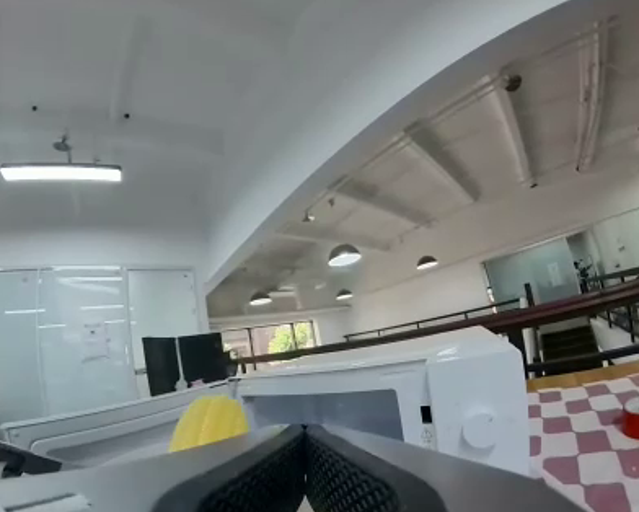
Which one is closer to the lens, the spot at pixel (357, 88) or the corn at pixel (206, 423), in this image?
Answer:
That would be the corn at pixel (206, 423).
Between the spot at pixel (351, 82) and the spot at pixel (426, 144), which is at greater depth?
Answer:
The spot at pixel (426, 144), I'd say.
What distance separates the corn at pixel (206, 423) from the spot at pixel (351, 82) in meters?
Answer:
Roughly 1.91 m.
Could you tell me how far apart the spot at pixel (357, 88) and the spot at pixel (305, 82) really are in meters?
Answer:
I'd say 0.65 m.
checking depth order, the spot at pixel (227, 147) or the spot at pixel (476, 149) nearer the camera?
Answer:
The spot at pixel (227, 147) is closer.
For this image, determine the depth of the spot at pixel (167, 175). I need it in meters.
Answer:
Maybe 3.02 m.
